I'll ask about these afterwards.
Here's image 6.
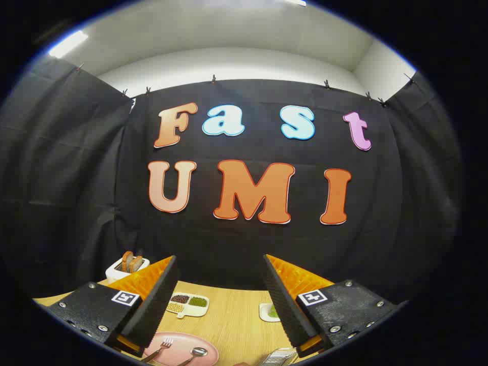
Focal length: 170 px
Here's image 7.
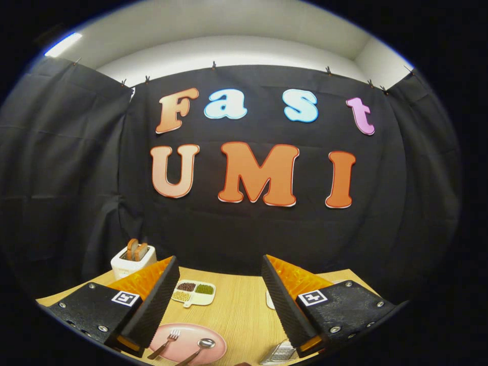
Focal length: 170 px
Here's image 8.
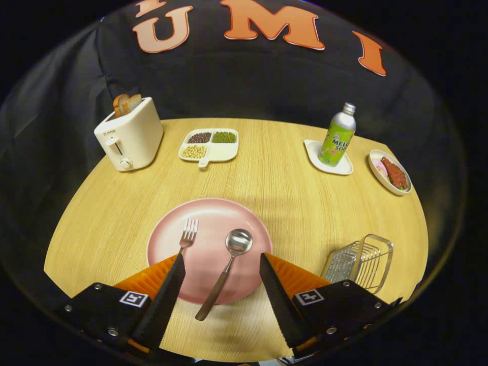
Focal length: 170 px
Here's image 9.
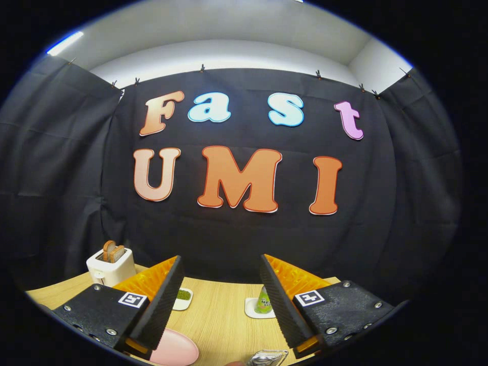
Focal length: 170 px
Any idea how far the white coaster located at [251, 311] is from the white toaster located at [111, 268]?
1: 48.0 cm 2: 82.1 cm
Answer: 1
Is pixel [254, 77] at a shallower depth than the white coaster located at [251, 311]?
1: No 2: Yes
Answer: 1
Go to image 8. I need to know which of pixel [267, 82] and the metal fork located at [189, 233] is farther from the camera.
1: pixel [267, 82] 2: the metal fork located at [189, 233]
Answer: 1
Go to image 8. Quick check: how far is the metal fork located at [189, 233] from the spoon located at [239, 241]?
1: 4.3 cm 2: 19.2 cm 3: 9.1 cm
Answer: 3
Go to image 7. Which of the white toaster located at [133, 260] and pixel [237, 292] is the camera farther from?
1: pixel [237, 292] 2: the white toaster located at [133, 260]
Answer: 1
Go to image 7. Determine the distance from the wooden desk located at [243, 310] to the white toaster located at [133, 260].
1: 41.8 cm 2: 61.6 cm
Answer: 1
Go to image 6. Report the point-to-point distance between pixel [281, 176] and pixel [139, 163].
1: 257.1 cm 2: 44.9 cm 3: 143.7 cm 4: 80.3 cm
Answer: 4
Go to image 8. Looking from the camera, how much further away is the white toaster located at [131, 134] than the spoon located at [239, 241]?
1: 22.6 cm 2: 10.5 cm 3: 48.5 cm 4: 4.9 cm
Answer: 4
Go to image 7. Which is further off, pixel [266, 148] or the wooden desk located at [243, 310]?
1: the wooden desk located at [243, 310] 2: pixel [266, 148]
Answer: 2
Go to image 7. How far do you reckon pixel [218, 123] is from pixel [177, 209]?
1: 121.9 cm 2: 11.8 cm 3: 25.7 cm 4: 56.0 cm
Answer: 4
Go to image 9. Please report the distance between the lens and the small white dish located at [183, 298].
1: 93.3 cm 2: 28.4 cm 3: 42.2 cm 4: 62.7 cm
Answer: 3
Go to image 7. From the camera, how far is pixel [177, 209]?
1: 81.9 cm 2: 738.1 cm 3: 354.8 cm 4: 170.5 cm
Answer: 1
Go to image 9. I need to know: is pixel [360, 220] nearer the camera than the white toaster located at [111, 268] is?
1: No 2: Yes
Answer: 1
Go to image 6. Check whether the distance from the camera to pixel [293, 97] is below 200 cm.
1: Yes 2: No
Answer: 1
